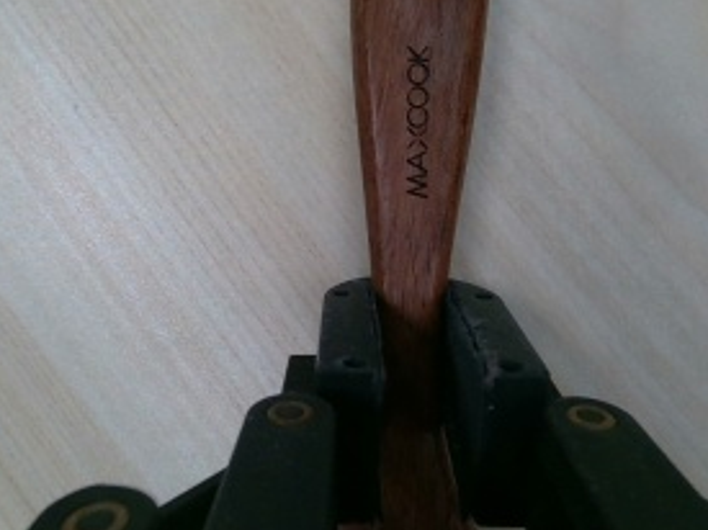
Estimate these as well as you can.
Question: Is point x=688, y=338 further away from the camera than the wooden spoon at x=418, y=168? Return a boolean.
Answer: True

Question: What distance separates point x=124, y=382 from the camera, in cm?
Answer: ~12 centimetres.

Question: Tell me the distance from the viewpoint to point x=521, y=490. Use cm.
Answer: ~7 centimetres.

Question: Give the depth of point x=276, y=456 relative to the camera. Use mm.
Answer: ~60 millimetres.

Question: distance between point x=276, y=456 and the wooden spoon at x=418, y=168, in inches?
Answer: ~2 inches.

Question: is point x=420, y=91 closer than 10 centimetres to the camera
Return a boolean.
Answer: True

